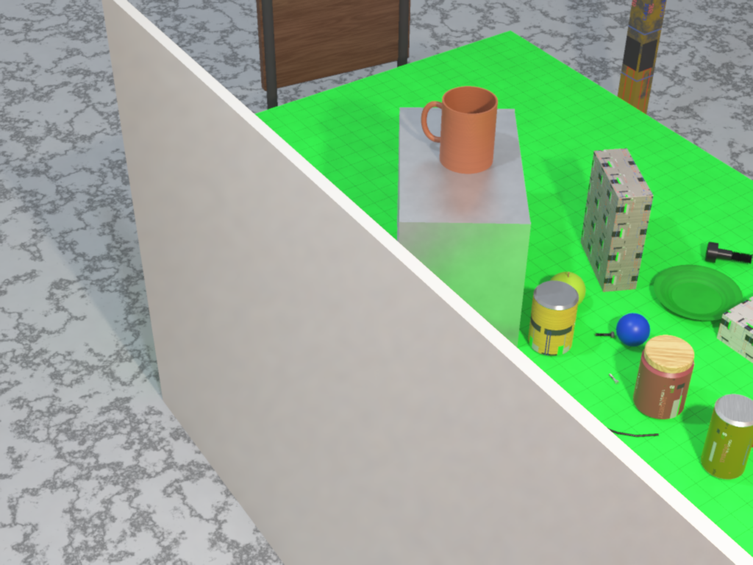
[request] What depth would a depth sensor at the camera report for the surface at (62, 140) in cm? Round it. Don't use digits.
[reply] three hundred eighty-two centimetres
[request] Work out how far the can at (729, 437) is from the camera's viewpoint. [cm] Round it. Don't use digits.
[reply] one hundred seventy centimetres
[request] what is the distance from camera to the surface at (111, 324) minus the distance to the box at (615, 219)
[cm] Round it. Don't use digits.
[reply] one hundred twelve centimetres
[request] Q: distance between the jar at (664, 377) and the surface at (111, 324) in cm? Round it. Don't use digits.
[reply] one hundred seventy-five centimetres
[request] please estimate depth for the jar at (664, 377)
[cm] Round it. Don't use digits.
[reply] one hundred seventy-nine centimetres
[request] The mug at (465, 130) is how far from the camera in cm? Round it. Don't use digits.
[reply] one hundred eighty-seven centimetres
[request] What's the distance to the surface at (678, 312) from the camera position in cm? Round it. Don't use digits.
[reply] two hundred three centimetres
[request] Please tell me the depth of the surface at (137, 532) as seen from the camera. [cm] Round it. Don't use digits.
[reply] two hundred fifty-eight centimetres
